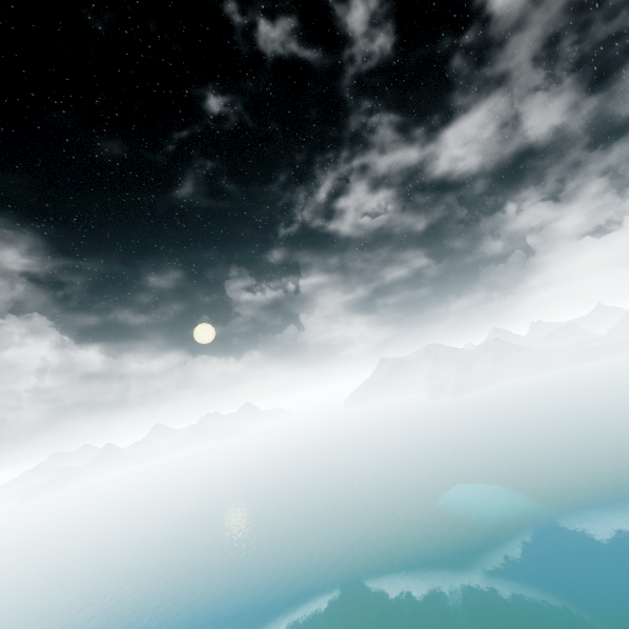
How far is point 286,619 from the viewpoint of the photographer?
67.4 metres

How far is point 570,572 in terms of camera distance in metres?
61.0

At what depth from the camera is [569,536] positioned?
66.5 m

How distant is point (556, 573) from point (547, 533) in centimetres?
865

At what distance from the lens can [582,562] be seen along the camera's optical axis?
61.8 meters

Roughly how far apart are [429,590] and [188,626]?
51962 millimetres

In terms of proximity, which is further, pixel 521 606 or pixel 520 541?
pixel 520 541

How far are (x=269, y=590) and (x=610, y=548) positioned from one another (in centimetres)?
6887

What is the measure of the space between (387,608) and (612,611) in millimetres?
35975

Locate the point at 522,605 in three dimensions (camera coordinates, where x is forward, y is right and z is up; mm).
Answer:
(56295, 34794, -48710)

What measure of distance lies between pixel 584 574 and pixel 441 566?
85.9 feet

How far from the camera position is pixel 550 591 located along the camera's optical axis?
192 feet

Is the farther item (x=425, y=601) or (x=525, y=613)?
(x=425, y=601)

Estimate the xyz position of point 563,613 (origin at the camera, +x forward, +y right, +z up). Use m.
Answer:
(51.94, 38.49, -46.32)

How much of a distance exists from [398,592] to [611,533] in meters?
42.1

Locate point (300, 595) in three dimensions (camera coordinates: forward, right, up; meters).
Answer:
(73.57, -2.88, -60.89)

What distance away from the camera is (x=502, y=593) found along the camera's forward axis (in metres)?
60.7

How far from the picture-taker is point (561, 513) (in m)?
72.3

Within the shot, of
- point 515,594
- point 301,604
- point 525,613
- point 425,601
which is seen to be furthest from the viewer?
point 301,604

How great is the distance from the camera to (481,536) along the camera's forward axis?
2935 inches

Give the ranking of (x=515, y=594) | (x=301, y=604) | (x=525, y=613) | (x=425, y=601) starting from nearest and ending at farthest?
(x=525, y=613)
(x=515, y=594)
(x=425, y=601)
(x=301, y=604)

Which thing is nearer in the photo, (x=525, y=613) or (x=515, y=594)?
(x=525, y=613)

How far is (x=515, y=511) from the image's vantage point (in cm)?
7558
